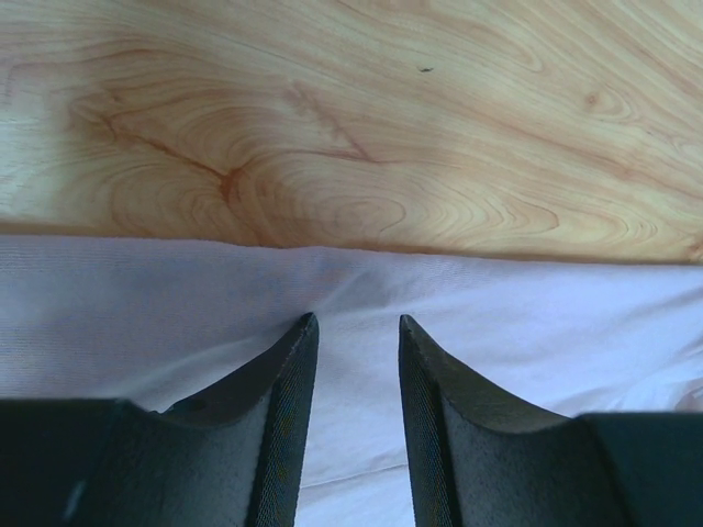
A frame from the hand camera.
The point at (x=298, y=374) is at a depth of 0.106 meters.
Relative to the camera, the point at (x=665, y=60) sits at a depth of 0.176 meters.
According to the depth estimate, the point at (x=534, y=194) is 0.177 meters from the camera.
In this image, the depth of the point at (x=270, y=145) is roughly 0.115 meters.
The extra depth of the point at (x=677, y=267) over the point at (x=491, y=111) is 0.129 meters.
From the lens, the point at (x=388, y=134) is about 0.131 meters away.
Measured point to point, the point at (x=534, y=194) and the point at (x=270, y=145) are 0.114 meters apart.
